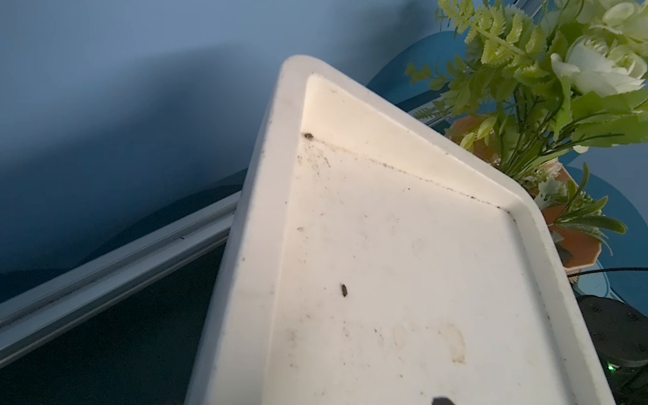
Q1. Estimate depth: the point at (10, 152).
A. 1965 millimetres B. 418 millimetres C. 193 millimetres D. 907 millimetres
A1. C

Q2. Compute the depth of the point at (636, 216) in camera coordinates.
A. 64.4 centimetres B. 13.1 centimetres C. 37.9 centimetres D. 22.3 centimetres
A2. A

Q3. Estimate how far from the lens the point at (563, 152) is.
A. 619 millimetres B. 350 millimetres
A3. B

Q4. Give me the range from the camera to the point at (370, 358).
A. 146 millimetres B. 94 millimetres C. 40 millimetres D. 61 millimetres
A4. A

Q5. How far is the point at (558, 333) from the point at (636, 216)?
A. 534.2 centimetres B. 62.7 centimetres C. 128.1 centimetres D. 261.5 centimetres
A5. B

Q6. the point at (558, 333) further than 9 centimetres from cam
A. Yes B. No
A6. A

